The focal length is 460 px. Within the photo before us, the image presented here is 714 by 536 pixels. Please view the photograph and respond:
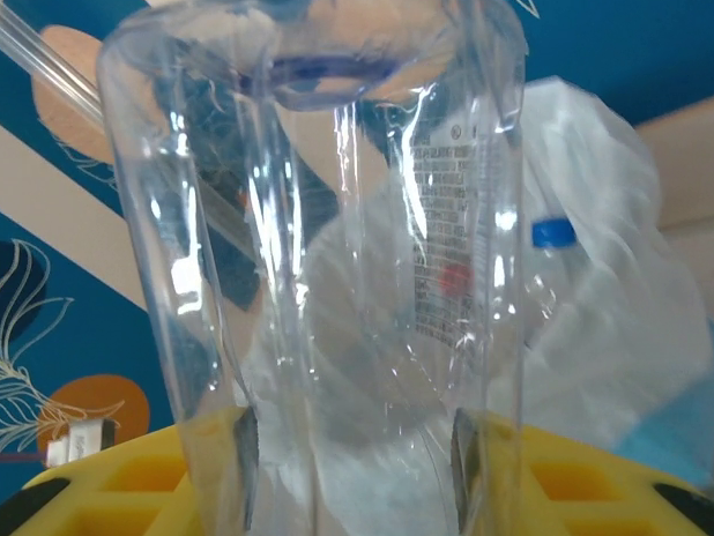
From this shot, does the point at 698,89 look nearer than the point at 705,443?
No

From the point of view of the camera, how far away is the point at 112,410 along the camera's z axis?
2.330ft

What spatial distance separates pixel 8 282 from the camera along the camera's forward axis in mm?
648

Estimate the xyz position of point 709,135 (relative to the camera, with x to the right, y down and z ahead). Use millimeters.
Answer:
(332, -125, 427)

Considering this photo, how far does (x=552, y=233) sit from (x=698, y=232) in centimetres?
25.8

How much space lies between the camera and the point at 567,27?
0.405 metres

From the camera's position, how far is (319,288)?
120mm

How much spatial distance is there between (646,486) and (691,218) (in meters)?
0.544

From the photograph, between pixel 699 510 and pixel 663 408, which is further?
pixel 663 408

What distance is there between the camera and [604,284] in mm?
161

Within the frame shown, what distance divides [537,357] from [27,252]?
0.758 metres

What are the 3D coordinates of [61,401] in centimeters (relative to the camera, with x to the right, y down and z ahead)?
(-44.1, 19.9, 66.7)

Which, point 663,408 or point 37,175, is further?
point 37,175

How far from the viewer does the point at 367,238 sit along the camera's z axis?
11.9cm

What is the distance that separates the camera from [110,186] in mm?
768

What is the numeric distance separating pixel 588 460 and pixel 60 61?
0.888m

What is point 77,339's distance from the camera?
2.283ft

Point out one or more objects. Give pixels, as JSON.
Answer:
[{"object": "held bottle", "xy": [355, 258]}]
